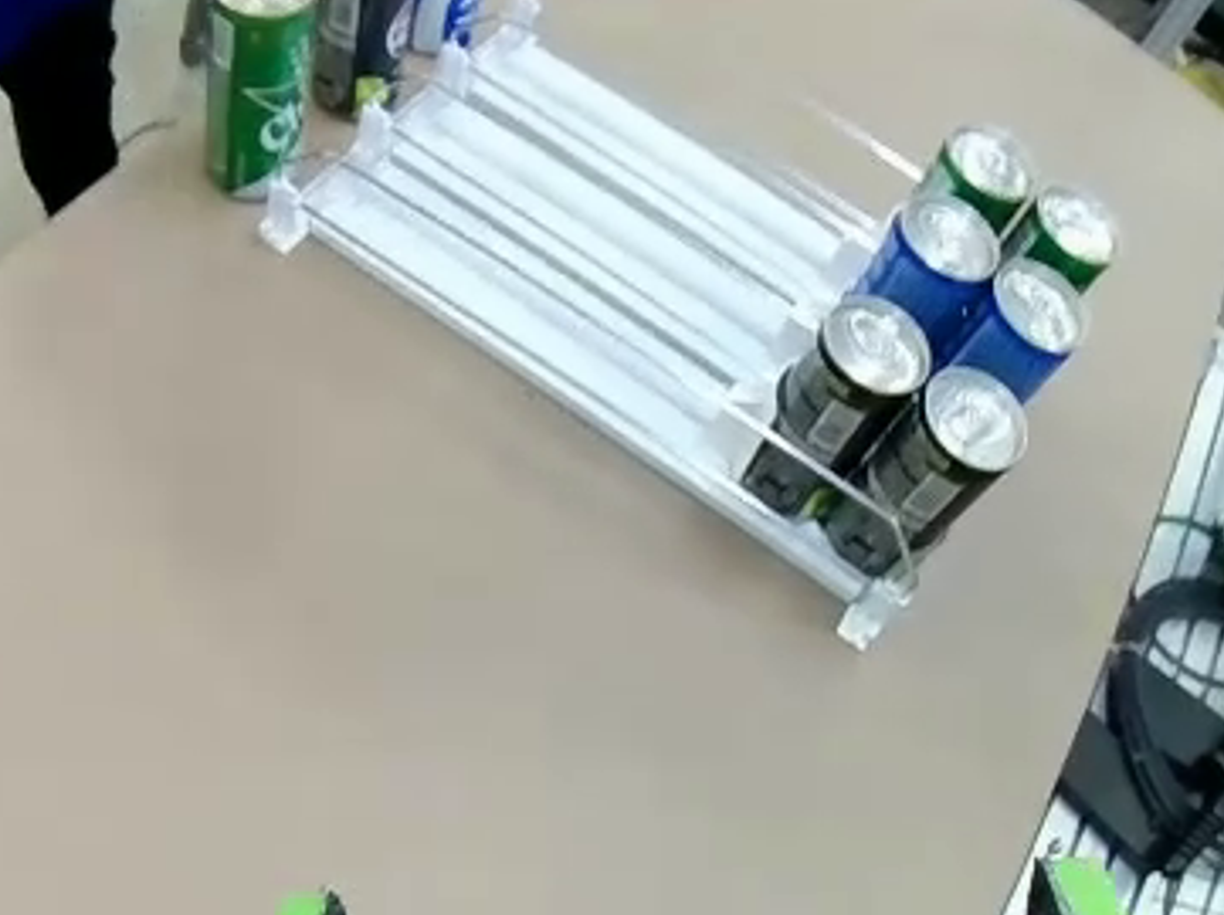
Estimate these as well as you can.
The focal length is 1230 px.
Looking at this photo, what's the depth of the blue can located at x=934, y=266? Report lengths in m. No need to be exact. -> approx. 0.55 meters
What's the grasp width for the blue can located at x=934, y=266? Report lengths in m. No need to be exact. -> approx. 0.05 meters
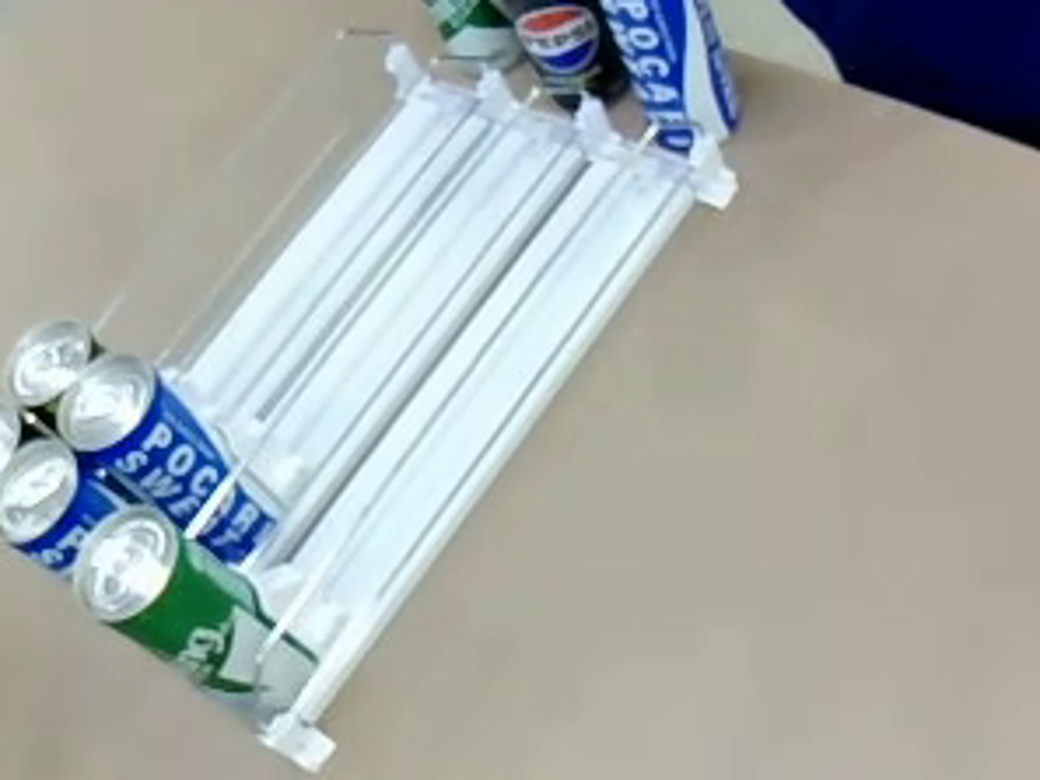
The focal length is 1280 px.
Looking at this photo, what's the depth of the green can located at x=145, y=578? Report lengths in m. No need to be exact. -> approx. 0.51 meters
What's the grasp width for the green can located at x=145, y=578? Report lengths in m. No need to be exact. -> approx. 0.05 meters
